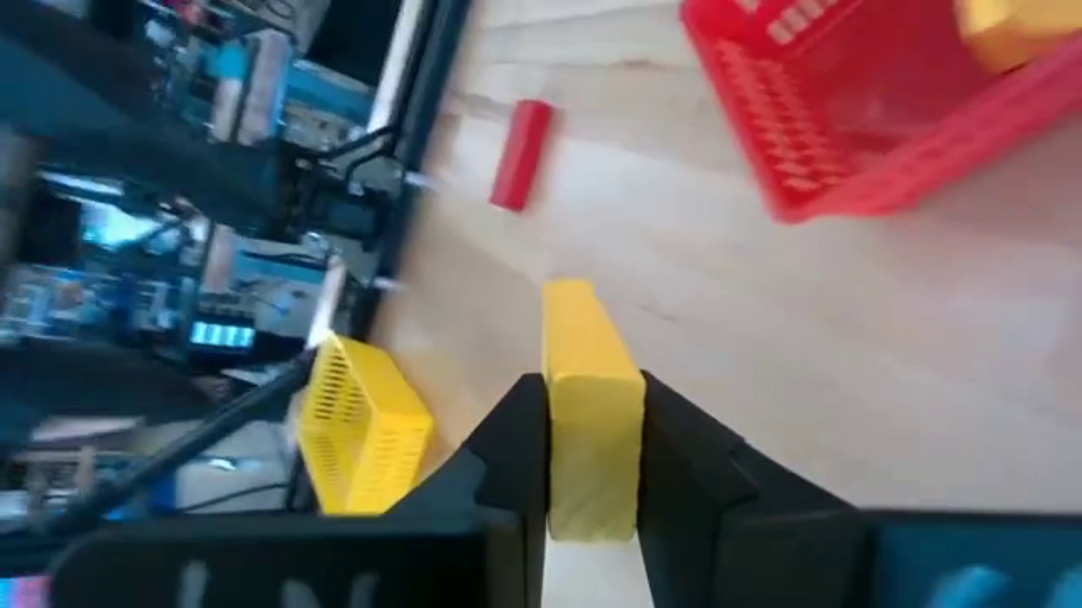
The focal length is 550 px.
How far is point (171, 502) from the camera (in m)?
0.559
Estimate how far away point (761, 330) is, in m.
0.227
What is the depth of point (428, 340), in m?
0.463
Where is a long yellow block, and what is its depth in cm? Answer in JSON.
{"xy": [589, 406], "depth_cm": 8.5}
